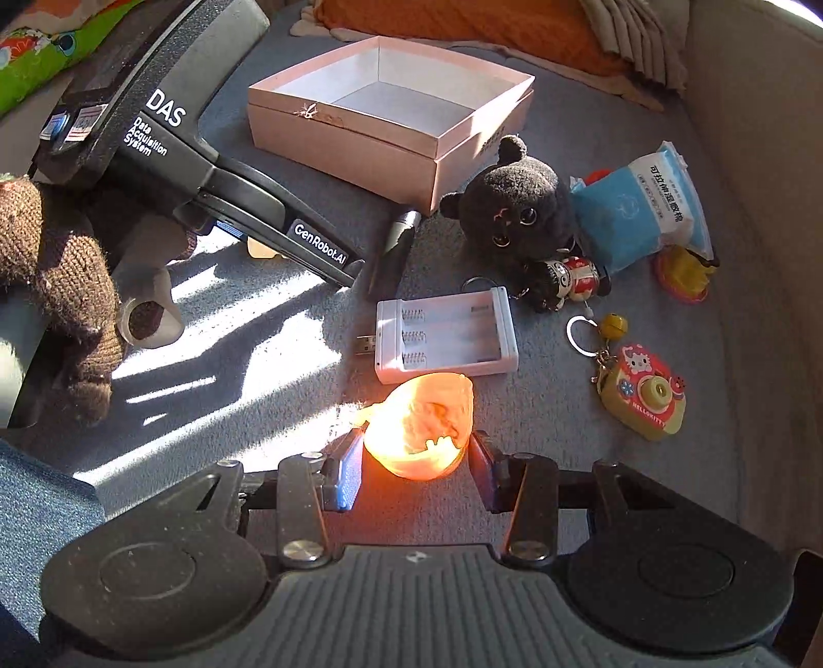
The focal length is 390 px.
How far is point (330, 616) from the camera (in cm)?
4.3
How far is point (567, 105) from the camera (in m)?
0.415
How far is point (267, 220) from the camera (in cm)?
12.6
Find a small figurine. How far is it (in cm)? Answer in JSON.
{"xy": [571, 275], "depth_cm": 23.0}
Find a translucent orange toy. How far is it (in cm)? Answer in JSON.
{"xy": [419, 429], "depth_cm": 14.1}
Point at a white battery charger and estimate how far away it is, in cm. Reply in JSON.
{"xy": [445, 334], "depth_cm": 20.8}
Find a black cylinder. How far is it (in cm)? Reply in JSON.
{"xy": [394, 252], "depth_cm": 24.2}
